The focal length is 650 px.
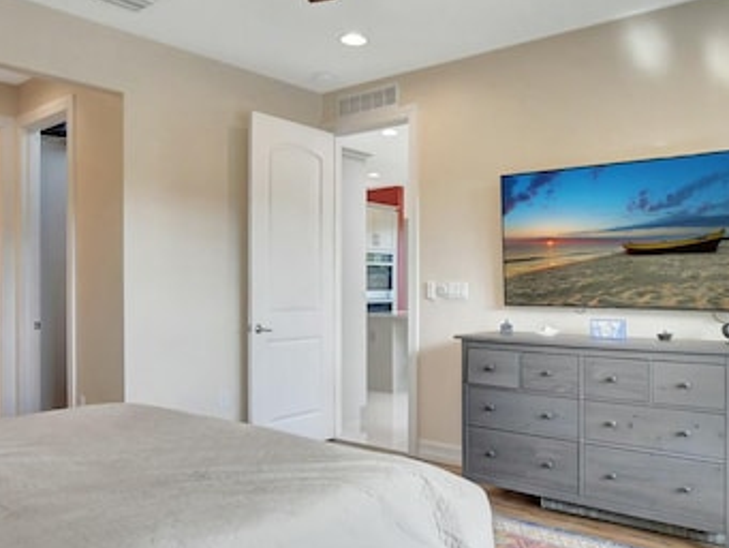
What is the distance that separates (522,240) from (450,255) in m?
0.60

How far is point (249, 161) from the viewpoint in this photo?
4534 millimetres

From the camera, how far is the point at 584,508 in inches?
124

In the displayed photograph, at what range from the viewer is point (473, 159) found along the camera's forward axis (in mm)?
4156

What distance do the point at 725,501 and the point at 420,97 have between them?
10.2 feet

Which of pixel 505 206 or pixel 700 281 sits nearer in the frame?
pixel 700 281

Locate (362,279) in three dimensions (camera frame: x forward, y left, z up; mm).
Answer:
(5680, -13, -49)

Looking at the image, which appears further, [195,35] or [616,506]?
[195,35]

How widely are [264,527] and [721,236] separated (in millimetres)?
2610

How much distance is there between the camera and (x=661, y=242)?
3.21 metres

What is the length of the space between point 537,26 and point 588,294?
1545mm

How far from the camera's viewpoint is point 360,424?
545 centimetres

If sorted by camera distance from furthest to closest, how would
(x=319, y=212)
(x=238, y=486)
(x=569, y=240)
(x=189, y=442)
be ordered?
(x=319, y=212)
(x=569, y=240)
(x=189, y=442)
(x=238, y=486)

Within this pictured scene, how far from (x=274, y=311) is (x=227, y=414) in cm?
75

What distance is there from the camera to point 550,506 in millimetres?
3304

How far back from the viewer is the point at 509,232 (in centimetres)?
388

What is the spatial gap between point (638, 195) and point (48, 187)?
426 centimetres

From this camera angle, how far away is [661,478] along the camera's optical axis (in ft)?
9.13

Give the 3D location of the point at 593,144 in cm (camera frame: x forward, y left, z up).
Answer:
(358, -132, 74)

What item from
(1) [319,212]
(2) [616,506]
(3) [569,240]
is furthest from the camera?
(1) [319,212]

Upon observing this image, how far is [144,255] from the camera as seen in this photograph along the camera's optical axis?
415 cm

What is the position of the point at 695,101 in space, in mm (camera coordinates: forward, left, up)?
(3176, -1727, 898)

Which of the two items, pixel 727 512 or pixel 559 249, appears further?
pixel 559 249
